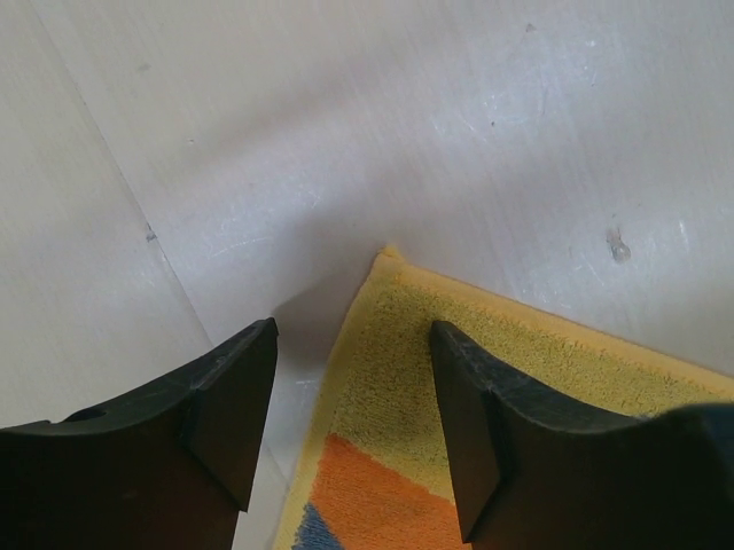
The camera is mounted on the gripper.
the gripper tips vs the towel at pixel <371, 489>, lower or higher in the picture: higher
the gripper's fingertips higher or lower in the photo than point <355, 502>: higher
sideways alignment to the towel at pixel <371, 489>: right by 6 millimetres
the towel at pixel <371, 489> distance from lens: 166 millimetres
